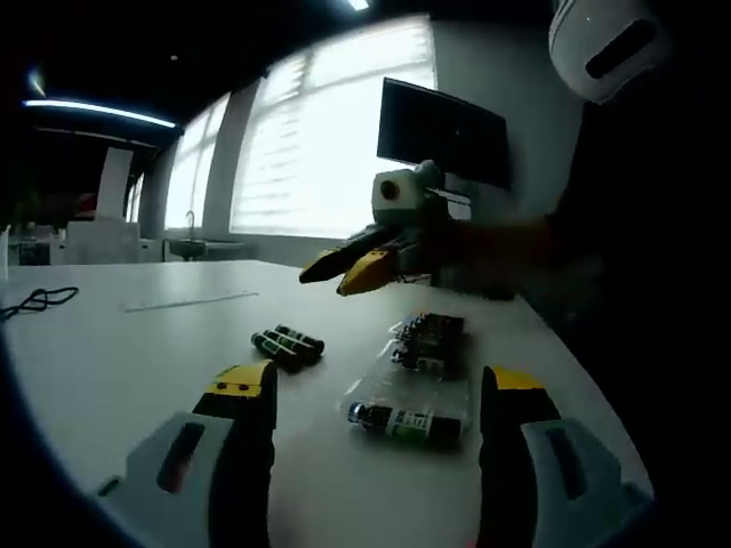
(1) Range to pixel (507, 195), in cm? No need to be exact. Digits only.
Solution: 102
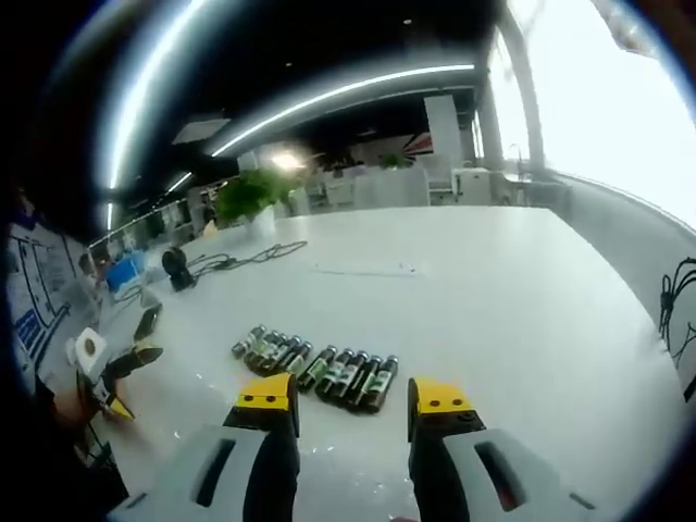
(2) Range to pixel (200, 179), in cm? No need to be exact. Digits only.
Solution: 454
